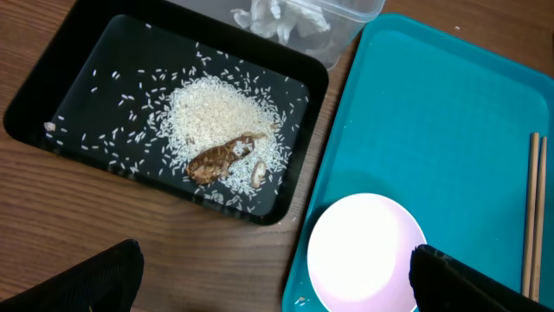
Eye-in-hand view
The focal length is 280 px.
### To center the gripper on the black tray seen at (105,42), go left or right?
left

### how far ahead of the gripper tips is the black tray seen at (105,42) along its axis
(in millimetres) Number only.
264

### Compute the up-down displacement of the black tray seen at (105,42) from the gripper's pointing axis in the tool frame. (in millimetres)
up by 49

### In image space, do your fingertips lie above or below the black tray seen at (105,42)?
below

